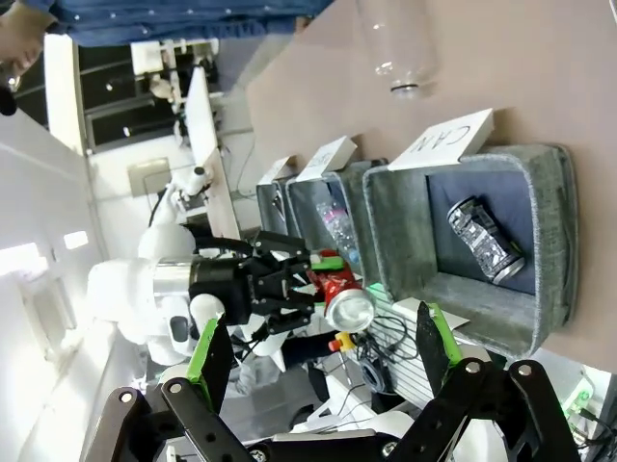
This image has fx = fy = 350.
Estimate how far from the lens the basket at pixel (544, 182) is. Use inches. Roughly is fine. 11 inches
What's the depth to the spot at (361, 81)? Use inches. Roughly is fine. 24 inches
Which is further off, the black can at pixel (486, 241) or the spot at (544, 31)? The black can at pixel (486, 241)
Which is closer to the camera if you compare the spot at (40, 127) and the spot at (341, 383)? The spot at (341, 383)
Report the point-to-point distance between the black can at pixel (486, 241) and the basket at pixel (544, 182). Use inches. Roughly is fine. 5 inches
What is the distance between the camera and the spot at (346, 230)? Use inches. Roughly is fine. 31 inches
